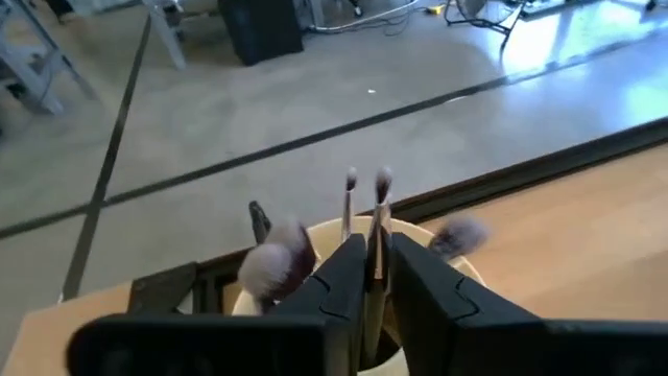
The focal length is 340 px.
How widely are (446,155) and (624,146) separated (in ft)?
4.069

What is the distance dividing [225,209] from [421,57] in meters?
1.576

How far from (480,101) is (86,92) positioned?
275.8cm

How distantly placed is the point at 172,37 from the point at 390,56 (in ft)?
5.250

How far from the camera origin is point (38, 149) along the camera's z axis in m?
2.060

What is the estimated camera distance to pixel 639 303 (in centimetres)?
25.3

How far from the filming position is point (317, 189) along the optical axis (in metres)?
1.532

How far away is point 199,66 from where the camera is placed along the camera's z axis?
8.397 feet

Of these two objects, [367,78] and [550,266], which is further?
[367,78]

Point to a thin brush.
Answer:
(380, 198)

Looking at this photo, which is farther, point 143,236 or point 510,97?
point 510,97

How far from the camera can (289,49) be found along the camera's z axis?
98.51 inches

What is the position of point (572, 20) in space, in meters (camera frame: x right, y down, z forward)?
(1.585, -1.152, 2.256)

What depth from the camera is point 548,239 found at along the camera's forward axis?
29.7 centimetres

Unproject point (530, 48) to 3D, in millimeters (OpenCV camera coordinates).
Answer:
(1210, -893, 2096)

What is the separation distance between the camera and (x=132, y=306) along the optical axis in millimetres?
292

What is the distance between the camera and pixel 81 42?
323.8 centimetres

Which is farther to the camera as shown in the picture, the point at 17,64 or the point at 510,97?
the point at 17,64
